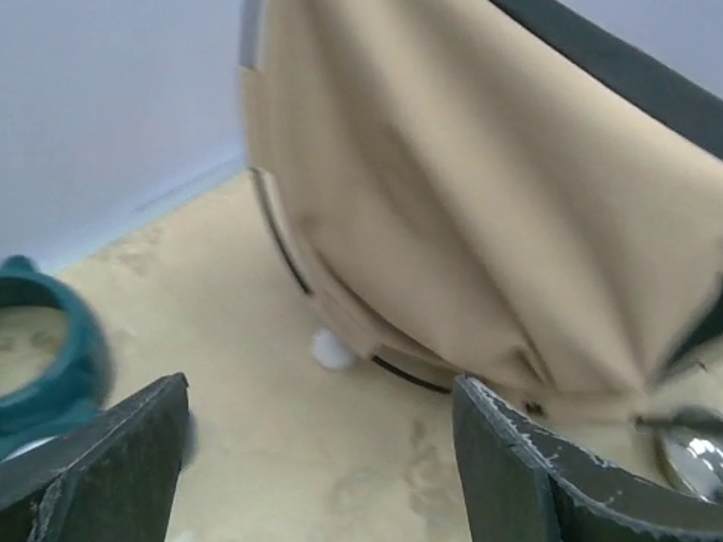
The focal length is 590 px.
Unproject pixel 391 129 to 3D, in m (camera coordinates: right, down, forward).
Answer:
(0.018, -0.088, 0.372)

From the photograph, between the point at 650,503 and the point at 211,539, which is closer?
the point at 650,503

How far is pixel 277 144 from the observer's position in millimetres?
433

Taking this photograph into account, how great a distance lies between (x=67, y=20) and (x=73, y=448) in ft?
1.68

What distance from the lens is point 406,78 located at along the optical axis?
1.204 ft

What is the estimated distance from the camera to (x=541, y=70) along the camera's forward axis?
32.9 centimetres

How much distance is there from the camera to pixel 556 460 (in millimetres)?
90

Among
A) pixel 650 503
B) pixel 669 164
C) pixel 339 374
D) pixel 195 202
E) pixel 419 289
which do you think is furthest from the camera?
pixel 195 202

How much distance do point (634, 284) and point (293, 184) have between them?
243 millimetres

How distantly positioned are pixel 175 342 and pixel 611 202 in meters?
0.41

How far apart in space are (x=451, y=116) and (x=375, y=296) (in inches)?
5.54

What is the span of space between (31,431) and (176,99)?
0.38 metres

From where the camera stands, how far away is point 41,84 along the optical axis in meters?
0.51

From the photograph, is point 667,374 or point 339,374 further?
point 339,374

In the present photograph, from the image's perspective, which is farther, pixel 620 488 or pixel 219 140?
pixel 219 140

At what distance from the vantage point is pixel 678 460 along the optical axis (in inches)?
22.86

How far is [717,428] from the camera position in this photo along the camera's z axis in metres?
0.60

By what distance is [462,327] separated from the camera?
0.40 m

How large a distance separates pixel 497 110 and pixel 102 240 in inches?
18.02

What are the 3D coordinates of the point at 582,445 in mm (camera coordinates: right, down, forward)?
(217, 172, 577)

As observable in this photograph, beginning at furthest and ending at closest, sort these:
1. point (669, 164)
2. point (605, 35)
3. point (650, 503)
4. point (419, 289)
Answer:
point (419, 289)
point (605, 35)
point (669, 164)
point (650, 503)

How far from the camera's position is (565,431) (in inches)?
23.04

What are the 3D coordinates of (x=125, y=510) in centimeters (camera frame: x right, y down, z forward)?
(-4.2, 4.2, 10.2)
